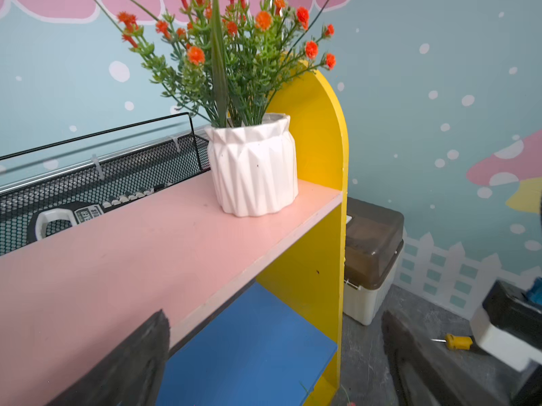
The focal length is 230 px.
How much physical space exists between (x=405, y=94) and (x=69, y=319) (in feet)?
1.93

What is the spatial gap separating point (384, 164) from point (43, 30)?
2.170 feet

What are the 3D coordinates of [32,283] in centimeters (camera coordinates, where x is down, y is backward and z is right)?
(5.8, -17.9, -18.4)

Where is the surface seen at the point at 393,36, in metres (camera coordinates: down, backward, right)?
(-0.312, -0.439, 0.245)

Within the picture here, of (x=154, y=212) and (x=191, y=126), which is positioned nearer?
(x=154, y=212)

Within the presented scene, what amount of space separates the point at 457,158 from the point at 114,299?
58.0cm

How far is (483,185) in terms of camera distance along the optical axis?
1.430 ft

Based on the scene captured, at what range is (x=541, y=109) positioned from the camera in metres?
0.35

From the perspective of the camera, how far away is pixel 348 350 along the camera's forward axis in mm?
497

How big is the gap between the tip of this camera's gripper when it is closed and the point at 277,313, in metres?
0.36

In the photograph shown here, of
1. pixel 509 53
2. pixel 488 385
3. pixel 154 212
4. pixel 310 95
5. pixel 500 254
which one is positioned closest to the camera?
pixel 310 95

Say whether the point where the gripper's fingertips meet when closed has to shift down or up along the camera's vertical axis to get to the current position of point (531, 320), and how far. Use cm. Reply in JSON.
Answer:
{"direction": "down", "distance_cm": 2.8}

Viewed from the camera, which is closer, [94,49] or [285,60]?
[285,60]

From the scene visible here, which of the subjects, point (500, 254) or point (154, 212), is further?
point (500, 254)

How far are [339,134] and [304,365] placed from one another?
12.72 inches

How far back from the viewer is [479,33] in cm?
36.1

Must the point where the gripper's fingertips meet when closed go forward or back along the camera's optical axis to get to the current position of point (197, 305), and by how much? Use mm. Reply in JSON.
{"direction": "forward", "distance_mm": 47}

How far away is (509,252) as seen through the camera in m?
0.45

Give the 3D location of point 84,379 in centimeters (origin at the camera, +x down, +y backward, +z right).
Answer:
(4.6, -6.5, -5.1)

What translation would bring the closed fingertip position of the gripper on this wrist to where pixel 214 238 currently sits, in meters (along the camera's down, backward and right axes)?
(-0.019, -0.104, -0.051)

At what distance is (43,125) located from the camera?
1.140 feet

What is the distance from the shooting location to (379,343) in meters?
0.50

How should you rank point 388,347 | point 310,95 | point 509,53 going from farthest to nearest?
1. point 509,53
2. point 310,95
3. point 388,347

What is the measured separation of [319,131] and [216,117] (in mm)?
109

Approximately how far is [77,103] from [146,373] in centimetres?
44.1

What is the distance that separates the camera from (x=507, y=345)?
0.17m

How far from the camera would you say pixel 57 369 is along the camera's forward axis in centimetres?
12.1
